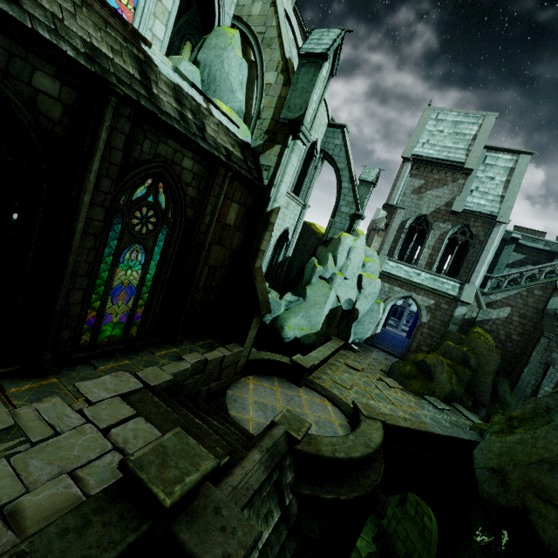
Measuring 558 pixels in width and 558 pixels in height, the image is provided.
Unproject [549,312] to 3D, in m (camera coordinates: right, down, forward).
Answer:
(19.27, 2.39, 19.86)

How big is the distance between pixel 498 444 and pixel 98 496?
12.4 meters

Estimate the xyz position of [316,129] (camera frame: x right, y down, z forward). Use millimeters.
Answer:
(2765, -10903, 20344)

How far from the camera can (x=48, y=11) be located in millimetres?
4398

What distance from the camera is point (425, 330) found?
22297mm

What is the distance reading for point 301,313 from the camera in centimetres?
1886

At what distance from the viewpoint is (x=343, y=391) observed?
13.5 m

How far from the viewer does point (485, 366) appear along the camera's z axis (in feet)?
59.3

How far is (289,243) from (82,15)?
18182 millimetres

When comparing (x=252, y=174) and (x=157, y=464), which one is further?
(x=252, y=174)

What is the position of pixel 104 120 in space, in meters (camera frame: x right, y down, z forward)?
(-3.15, -2.85, 5.03)

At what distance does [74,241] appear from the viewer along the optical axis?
210 inches

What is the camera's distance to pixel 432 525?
12445mm

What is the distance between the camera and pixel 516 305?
68.8 feet

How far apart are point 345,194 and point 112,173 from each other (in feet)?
58.1

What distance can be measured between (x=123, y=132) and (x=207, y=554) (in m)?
6.89

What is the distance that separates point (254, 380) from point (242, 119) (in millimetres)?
10467

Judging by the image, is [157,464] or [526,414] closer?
[157,464]

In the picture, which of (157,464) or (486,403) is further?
(486,403)

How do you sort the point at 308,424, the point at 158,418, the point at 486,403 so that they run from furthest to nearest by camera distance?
the point at 486,403 → the point at 308,424 → the point at 158,418

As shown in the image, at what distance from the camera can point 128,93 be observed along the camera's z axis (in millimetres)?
5332

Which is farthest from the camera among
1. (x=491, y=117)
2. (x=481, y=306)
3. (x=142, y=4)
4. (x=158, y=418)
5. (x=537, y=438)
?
(x=491, y=117)

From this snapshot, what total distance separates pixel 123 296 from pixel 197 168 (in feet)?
16.0
